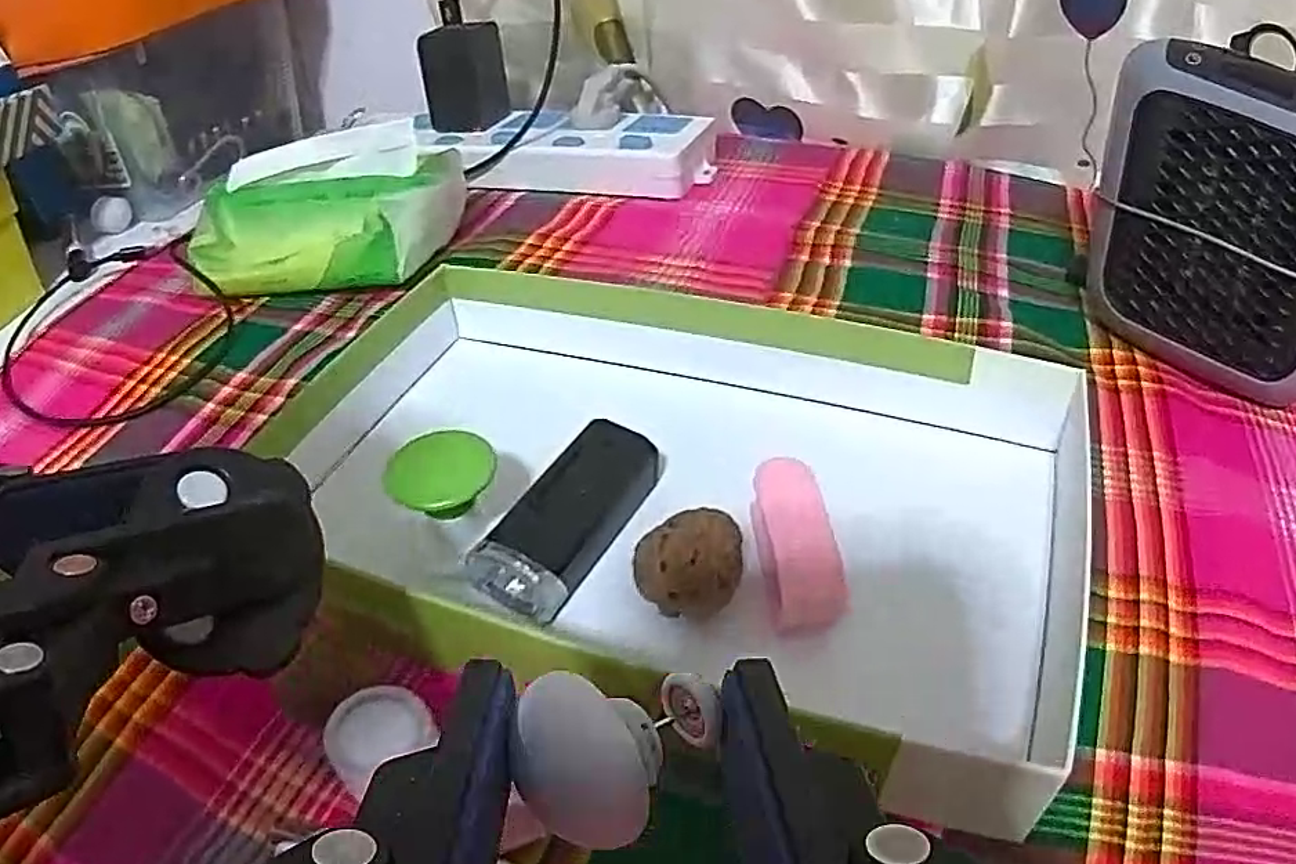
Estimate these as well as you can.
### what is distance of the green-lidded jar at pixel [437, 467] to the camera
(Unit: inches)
It's roughly 9.6 in from the lens.

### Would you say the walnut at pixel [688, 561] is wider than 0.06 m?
Nope.

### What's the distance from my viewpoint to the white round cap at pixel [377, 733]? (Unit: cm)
It's roughly 19.1 cm from the lens.

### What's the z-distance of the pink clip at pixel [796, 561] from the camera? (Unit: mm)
Around 214 mm.

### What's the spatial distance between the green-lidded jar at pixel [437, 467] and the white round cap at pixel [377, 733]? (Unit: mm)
82 mm or so.

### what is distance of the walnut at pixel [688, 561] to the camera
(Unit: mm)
It's roughly 215 mm from the lens.

